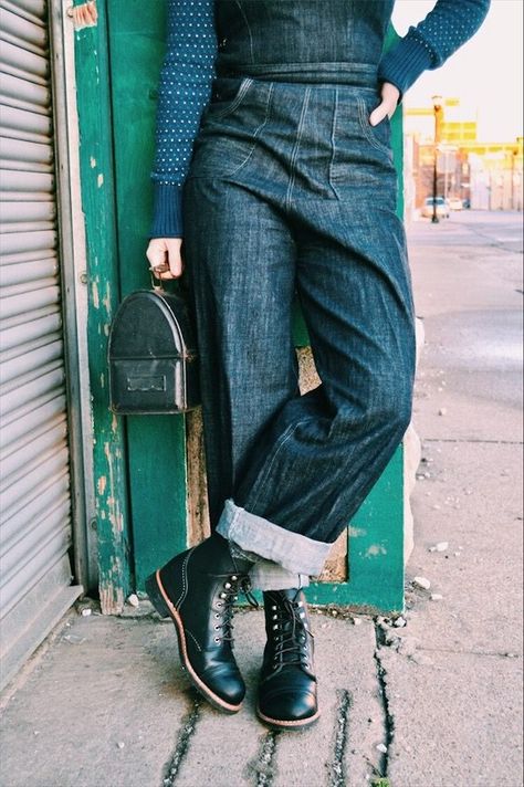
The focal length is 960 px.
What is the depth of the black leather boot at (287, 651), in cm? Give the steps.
Endpoints: (287, 589), (287, 728)
Real size ≈ 29.8 cm
Apparent size = 728 − 589 = 139 px
Depth = focal length × real size ÷ apparent size = 960 × 29.8 ÷ 139 = 205.8 cm
